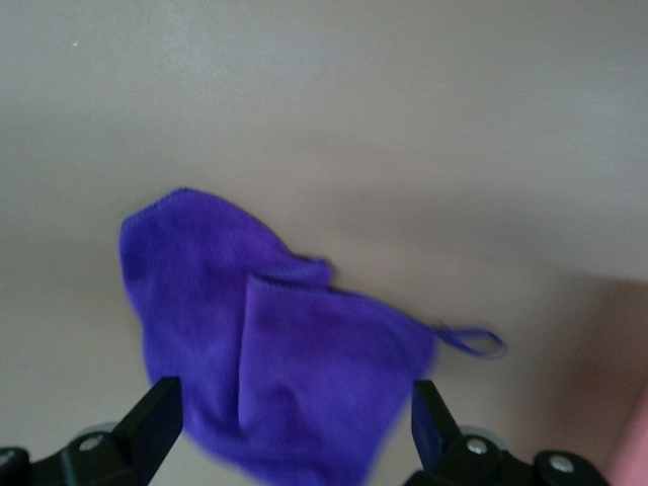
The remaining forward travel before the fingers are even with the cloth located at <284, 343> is 8.8 cm.
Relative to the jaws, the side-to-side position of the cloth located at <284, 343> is 1.6 cm left.
